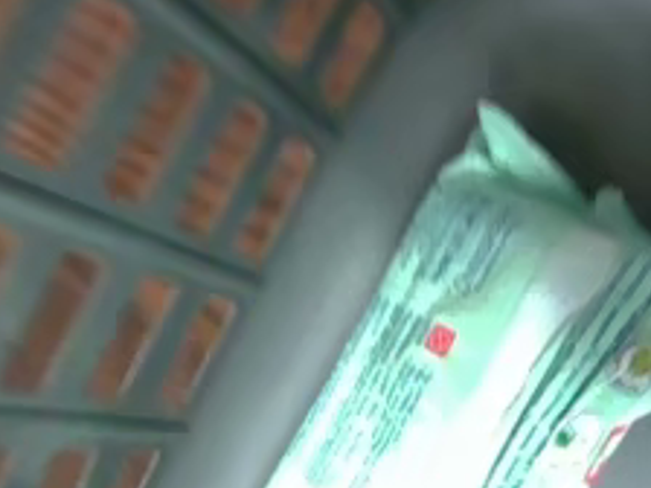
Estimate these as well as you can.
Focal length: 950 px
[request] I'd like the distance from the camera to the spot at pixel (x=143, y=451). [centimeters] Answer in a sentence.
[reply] The distance from the camera to the spot at pixel (x=143, y=451) is 20.5 centimeters.
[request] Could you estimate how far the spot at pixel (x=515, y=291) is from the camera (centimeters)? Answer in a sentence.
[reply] The distance from the camera to the spot at pixel (x=515, y=291) is 17.8 centimeters.
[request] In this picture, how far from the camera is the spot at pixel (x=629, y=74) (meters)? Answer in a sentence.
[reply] Relative to the camera, the spot at pixel (x=629, y=74) sits at a depth of 0.209 meters.
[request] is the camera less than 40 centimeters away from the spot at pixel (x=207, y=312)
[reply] yes
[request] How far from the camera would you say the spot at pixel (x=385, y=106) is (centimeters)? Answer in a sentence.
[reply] Seen from the camera, the spot at pixel (x=385, y=106) lies at a depth of 22.2 centimeters.
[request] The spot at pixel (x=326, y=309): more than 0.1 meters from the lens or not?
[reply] yes
